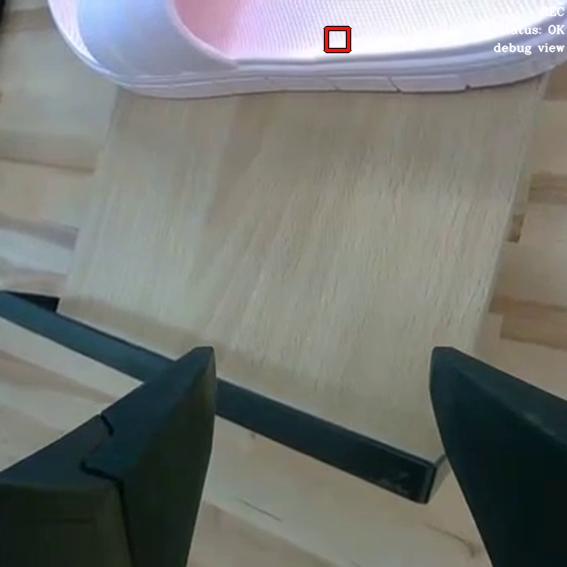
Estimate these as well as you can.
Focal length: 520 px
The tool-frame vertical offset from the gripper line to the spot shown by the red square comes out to 7.3cm up.
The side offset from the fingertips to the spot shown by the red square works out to 0.7cm to the right.
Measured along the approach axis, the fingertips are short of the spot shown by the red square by 10.9cm.
